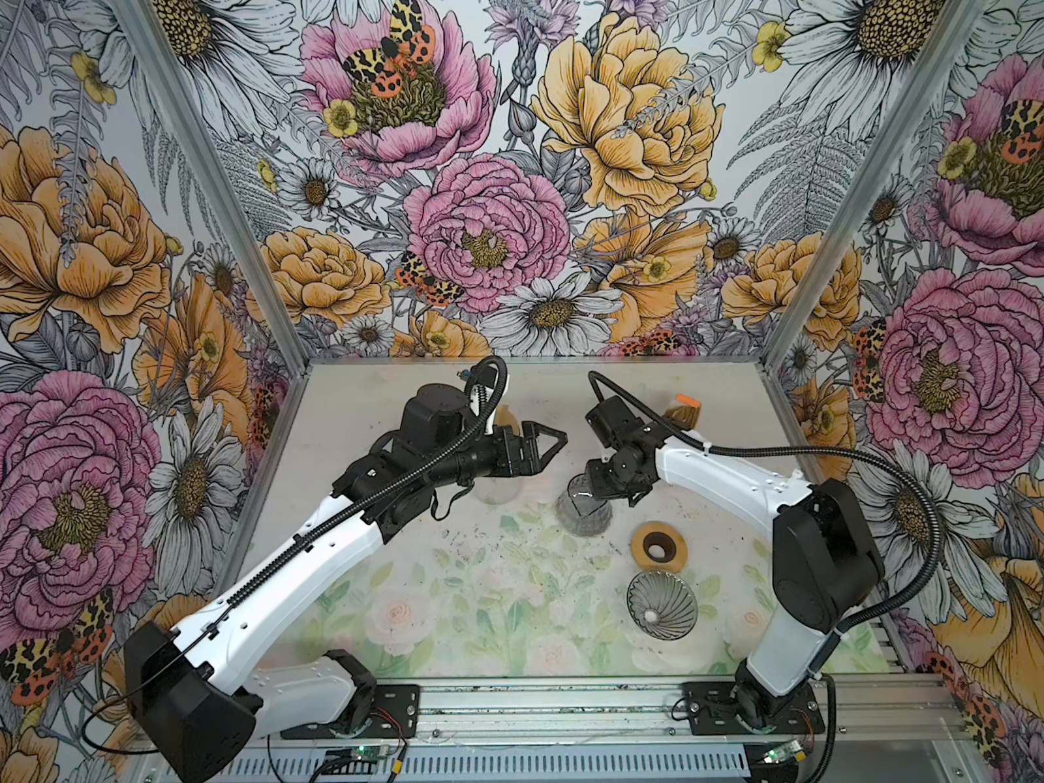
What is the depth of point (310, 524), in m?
0.482
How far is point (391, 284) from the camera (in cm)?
111.7
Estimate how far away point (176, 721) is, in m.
0.380
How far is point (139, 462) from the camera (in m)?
0.747
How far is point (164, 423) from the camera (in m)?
0.801
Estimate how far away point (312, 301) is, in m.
1.152
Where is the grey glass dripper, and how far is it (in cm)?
(661, 602), 82.9 cm
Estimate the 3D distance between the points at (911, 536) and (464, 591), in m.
0.775
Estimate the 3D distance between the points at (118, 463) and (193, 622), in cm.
43.1
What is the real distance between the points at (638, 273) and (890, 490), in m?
0.638
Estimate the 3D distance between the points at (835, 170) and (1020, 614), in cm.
77.6
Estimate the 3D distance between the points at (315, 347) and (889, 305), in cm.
124.7
